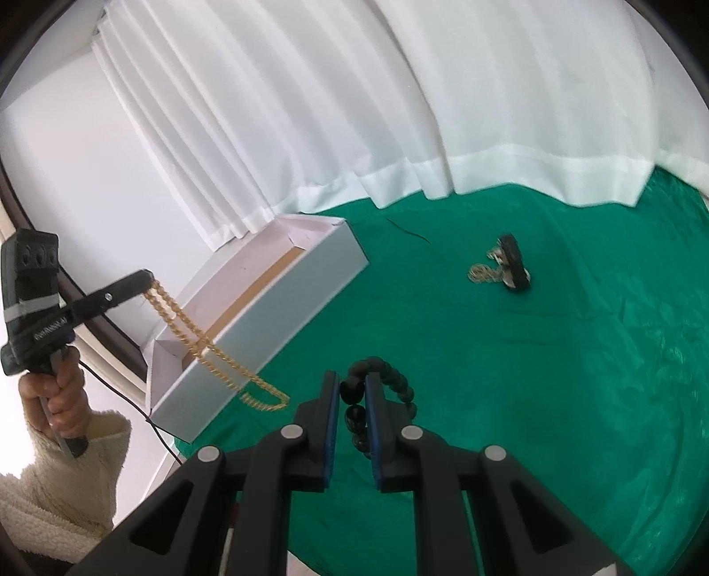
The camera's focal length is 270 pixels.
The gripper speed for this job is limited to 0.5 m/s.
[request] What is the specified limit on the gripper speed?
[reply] 0.5 m/s.
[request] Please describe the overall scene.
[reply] A green surface lies beneath a white curtain, with a white open-topped box at its left side. A person at the left holds a black device from which a loop of beads or chain hangs, while dark gripper jaws extend from the bottom of the view near a string of dark beads. A small dark object with a pale chain or cord lies further back.
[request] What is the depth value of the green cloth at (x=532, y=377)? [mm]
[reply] Approx. 217 mm
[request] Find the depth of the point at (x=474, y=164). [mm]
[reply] Approx. 422 mm
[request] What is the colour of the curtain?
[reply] White.
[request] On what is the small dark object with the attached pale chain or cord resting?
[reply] It is resting on the green cloth.
